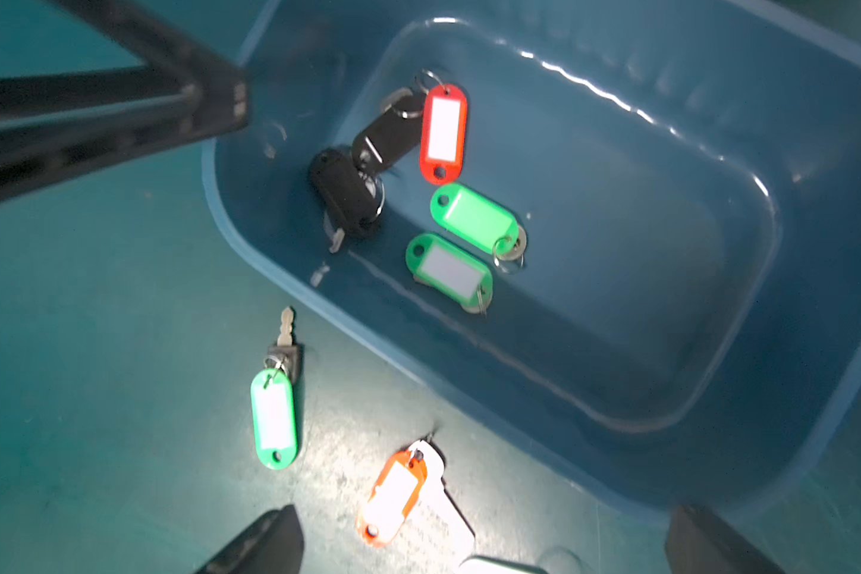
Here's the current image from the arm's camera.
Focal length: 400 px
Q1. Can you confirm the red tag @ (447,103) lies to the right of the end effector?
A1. No.

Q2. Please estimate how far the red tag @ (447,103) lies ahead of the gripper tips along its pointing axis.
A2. Approximately 7in.

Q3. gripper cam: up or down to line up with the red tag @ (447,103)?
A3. Up.

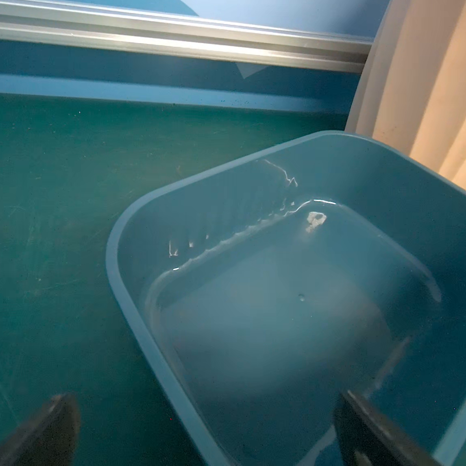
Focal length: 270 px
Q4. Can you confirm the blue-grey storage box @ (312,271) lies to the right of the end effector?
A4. Yes.

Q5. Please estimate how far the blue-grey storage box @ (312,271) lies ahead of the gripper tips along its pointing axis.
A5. Approximately 4in.

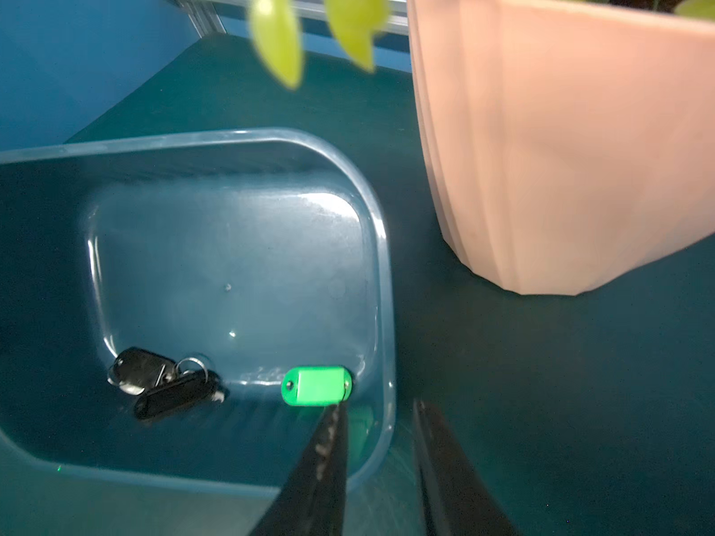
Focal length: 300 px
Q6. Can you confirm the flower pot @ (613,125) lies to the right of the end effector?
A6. Yes.

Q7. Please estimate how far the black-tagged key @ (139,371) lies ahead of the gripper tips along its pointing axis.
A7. Approximately 4in.

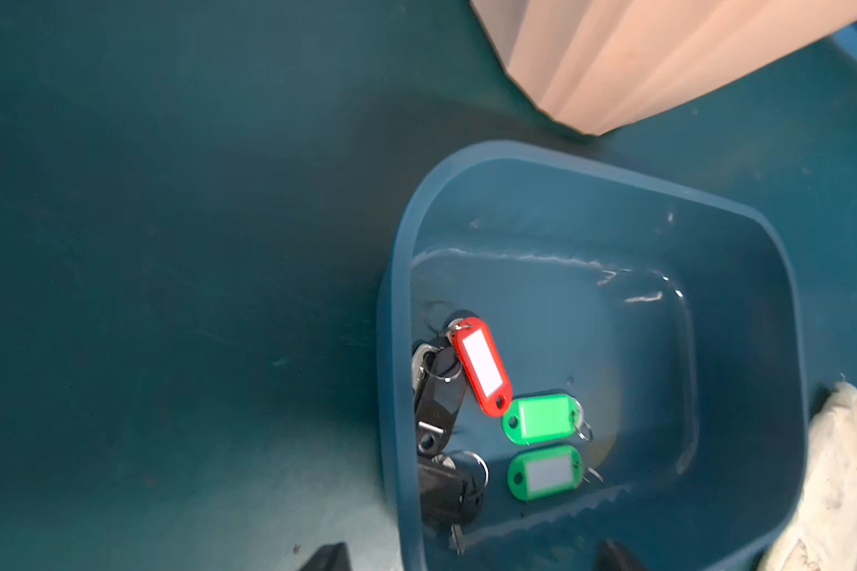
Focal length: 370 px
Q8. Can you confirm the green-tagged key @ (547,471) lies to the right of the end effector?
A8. Yes.

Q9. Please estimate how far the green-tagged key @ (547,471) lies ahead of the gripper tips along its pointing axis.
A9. Approximately 3in.

